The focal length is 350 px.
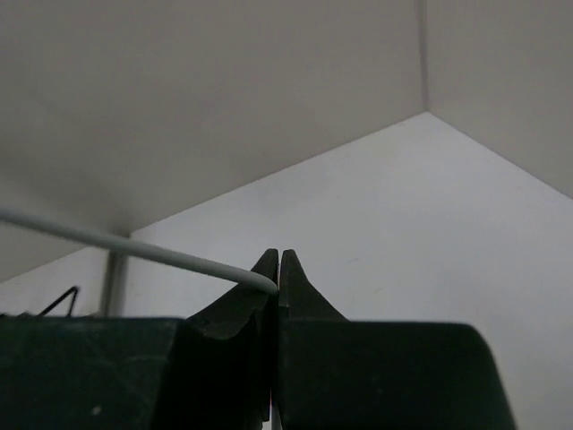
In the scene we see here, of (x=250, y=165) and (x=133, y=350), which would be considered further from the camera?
(x=250, y=165)

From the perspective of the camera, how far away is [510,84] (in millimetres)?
522

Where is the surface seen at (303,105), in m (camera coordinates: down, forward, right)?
(-0.211, 0.692, 0.019)

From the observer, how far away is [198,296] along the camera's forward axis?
554 mm

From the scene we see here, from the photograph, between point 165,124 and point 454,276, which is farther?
point 165,124

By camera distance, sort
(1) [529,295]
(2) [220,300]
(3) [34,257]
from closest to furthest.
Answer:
1. (2) [220,300]
2. (1) [529,295]
3. (3) [34,257]

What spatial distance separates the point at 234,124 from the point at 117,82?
0.677 feet

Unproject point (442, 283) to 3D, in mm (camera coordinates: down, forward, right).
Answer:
(93, 459, 194)

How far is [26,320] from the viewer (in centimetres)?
3.3

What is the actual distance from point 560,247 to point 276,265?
1.586 feet

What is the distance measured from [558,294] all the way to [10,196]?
33.47 inches

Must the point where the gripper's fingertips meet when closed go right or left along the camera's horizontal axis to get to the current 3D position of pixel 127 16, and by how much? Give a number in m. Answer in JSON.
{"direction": "left", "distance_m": 0.243}

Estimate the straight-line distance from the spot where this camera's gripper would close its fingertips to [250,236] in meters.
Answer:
0.48

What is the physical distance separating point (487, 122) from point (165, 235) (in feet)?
2.06

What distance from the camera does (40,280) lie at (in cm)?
67.8

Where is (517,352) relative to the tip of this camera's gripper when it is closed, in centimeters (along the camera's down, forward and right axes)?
(13.2, 22.6, 24.7)

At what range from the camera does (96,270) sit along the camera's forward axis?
2.148 ft

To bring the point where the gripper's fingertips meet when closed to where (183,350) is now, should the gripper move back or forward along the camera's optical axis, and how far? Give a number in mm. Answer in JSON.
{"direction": "back", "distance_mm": 116}

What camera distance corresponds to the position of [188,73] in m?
0.60

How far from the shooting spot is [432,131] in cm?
71.2

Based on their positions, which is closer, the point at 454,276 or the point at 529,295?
the point at 529,295

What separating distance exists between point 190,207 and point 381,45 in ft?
1.64

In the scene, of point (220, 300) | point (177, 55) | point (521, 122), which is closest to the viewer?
point (220, 300)

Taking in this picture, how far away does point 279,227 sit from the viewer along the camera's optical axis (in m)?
0.62

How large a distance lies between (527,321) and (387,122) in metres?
0.50

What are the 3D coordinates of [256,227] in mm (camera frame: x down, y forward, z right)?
(28, 636, -68)

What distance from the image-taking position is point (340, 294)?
1.604ft
